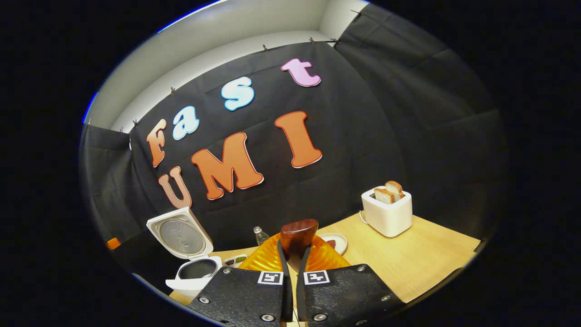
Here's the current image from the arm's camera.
depth order the white toaster seen at (388, 213) vs the small plate seen at (339, 244) - farther ... The small plate
more remote of the spot at (347, 90) and the spoon seen at (297, 234) ... The spot at (347, 90)
lens-to-spot at (266, 261) distance ... 7.9 cm
camera depth of the spot at (222, 84) ... 65.3 cm
more distant: the spot at (181, 212) or the spot at (202, 105) ... The spot at (202, 105)
